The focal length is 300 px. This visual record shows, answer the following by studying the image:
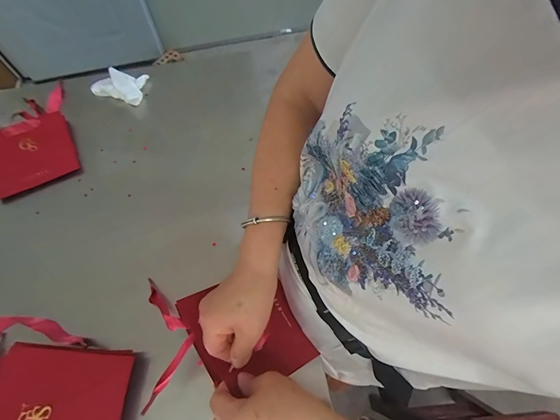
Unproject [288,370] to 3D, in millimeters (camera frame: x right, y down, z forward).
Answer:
(11, 198, 355)

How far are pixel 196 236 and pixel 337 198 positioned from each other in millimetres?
410

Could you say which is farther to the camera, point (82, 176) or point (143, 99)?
point (143, 99)

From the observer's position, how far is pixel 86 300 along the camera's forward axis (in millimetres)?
512

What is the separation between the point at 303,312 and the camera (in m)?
0.35

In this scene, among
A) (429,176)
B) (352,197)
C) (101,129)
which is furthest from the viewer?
(101,129)

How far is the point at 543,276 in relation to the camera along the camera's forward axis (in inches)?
5.33

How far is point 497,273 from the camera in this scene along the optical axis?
14.8 centimetres

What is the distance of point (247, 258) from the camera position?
306 millimetres

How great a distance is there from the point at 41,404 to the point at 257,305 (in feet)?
0.89

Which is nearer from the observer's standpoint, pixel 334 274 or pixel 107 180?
pixel 334 274

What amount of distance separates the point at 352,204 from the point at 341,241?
34 mm

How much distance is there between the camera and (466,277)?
15.8cm

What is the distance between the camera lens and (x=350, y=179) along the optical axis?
22.9 centimetres

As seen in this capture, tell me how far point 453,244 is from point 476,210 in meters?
0.02

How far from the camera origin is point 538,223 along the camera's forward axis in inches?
5.52

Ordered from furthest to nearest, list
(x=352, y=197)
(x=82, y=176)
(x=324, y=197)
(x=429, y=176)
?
1. (x=82, y=176)
2. (x=324, y=197)
3. (x=352, y=197)
4. (x=429, y=176)

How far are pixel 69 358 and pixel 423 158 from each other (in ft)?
1.35

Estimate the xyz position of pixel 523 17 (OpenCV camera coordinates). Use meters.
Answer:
(0.105, -0.083, 0.141)

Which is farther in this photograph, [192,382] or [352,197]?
[192,382]

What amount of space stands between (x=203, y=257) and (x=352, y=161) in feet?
1.57

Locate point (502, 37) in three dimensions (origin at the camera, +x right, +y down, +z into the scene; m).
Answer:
(0.101, -0.078, 0.146)

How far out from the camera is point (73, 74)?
1891 millimetres
